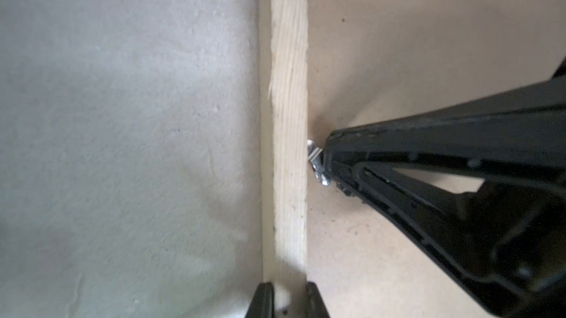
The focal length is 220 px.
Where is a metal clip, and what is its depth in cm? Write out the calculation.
Pixel: (315, 152)
Opposite edges: (311, 140), (324, 185)
Size in pixels = sqrt((324 - 311)^2 + (185 - 140)^2) = 47 px
True size: about 2.1 cm
Distance = focal length * true size / size in pixels = 220 * 2.1 / 47 = 9.8 cm
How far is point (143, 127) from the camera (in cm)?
7.9
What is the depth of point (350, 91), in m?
0.104
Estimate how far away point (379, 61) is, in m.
0.107
